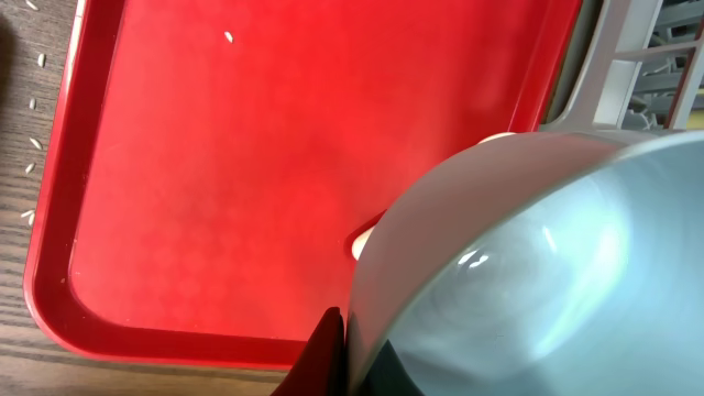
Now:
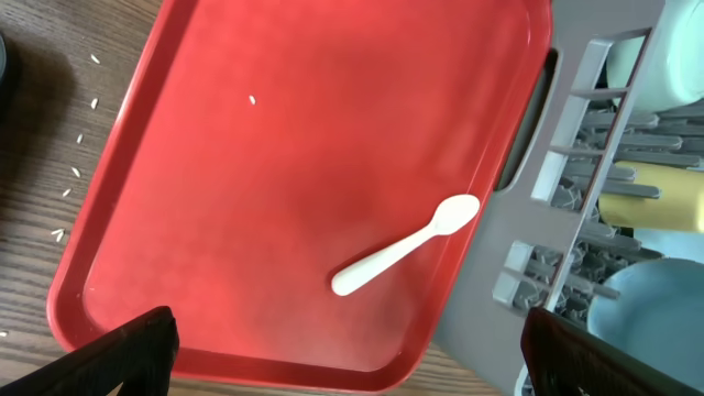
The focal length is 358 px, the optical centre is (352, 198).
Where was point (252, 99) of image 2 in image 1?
[229, 36]
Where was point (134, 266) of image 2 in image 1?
[121, 247]
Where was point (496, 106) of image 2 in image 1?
[537, 18]
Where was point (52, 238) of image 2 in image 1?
[23, 221]
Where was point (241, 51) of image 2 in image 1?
out of view
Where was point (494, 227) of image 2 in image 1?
hidden
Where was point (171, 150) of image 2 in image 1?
[140, 108]
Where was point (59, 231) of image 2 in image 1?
[30, 213]
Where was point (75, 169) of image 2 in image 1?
[34, 141]
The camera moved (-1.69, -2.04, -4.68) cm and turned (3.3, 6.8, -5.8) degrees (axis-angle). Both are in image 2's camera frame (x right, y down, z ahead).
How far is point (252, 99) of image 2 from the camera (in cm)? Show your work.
Same point in image 1: (229, 36)
Lens distortion: small
Corrected for the turn = (229, 36) rotated by (-3.3, -6.8, 5.8) degrees = (200, 40)
Parallax in y = 40 - 99 = -59 px
Pixels from centre = 40 - 198 = -158 px
Depth = (focal length * move down - pixels from centre * move ahead) / parallax = (358 * (-2.04) - (-158) * (-4.68)) / (-59) = (-730.32 - 739.44) / (-59) = -1469.76 / (-59) = 24.9 cm
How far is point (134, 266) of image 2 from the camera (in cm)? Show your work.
Same point in image 1: (121, 247)
Lens distortion: small
Corrected for the turn = (121, 247) rotated by (-3.3, -6.8, 5.8) degrees = (48, 245)
Parallax in x = 48 - 134 = -86 px
Pixels from centre = 48 - 352 = -304 px
Depth = (focal length * move right - pixels from centre * move ahead) / parallax = (358 * (-1.69) - (-304) * (-4.68)) / (-86) = (-605.02 - 1422.72) / (-86) = -2027.74 / (-86) = 23.6 cm
